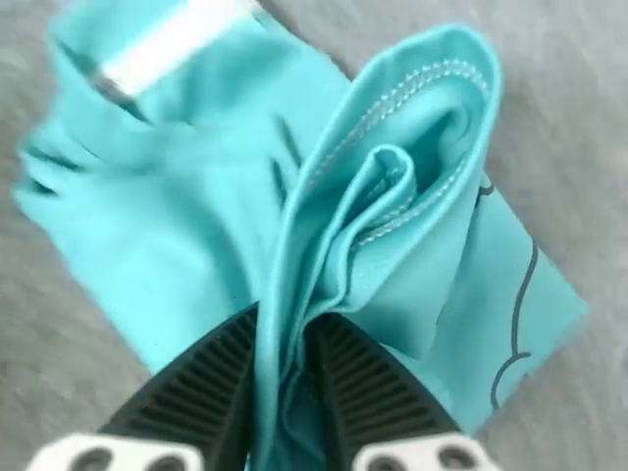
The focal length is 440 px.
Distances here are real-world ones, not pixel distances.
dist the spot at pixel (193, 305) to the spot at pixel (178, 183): 0.04 m.
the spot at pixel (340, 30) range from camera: 0.16 m.
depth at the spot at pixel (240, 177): 0.14 m.
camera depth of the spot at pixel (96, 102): 0.14 m.
